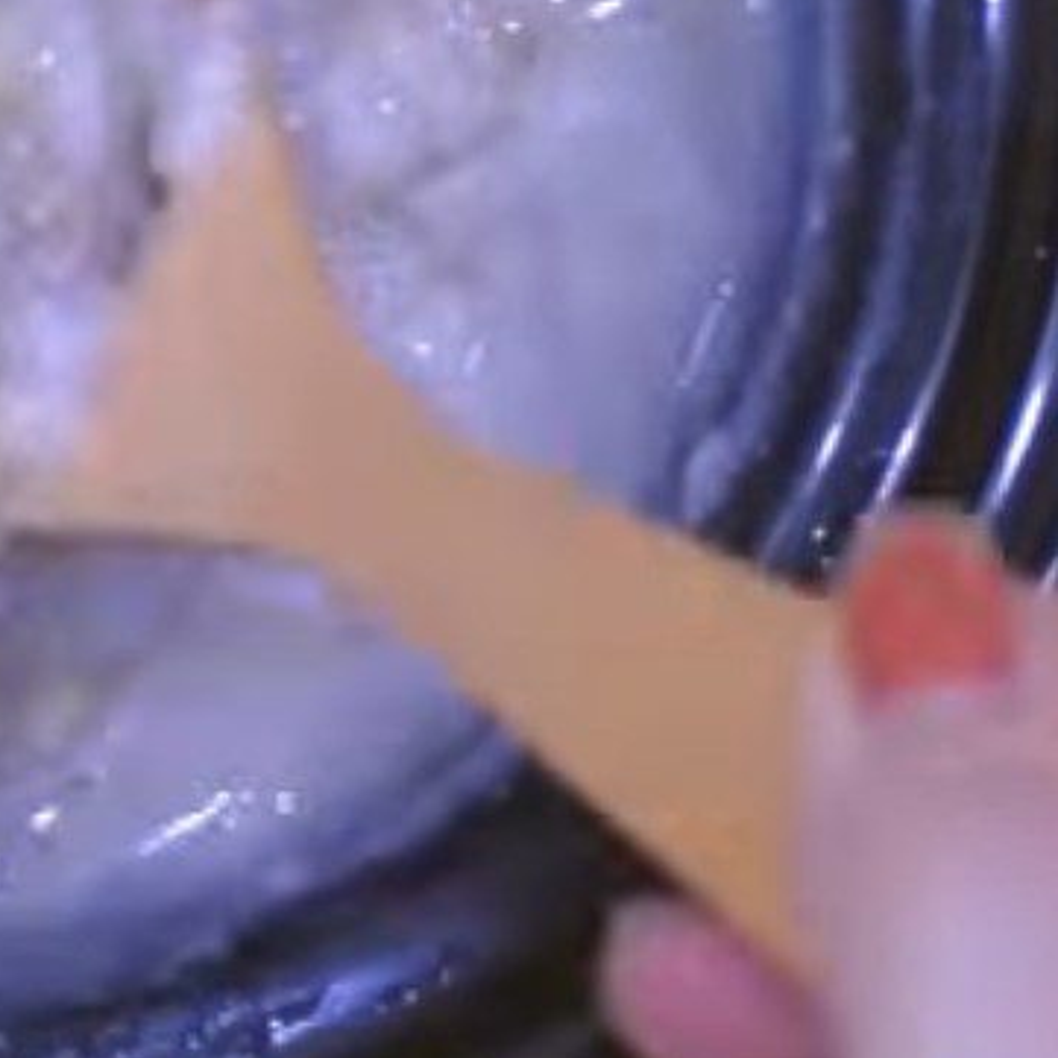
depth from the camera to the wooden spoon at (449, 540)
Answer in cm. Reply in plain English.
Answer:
The distance between the lens and the wooden spoon at (449, 540) is 51.1 cm.
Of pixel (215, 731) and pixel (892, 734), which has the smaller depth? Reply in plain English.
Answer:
Of pixel (215, 731) and pixel (892, 734), nearest the camera position is pixel (892, 734).
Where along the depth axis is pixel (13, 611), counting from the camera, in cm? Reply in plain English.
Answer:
The range from the camera to pixel (13, 611) is 55.2 cm.
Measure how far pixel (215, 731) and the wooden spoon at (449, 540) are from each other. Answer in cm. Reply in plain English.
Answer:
The distance from pixel (215, 731) to the wooden spoon at (449, 540) is 5.3 cm.
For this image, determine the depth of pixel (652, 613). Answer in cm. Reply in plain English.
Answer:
The scene depth at pixel (652, 613) is 50.1 cm.
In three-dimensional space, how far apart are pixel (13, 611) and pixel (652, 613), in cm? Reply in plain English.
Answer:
The distance separating pixel (13, 611) and pixel (652, 613) is roughly 7.5 cm.
